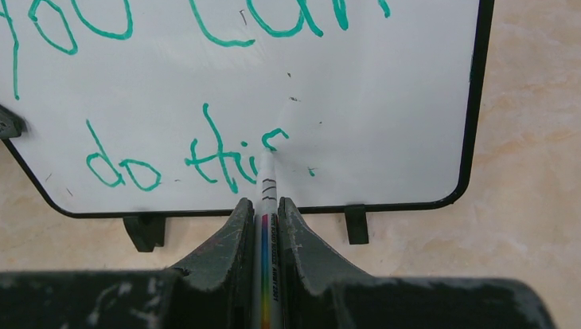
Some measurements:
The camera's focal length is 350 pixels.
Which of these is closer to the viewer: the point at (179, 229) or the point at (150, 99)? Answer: point at (150, 99)
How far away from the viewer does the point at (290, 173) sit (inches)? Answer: 8.4
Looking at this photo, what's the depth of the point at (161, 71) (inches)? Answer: 7.2
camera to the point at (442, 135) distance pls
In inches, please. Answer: 7.3
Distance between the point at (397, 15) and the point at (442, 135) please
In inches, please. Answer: 2.7
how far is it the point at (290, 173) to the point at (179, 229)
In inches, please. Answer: 4.5
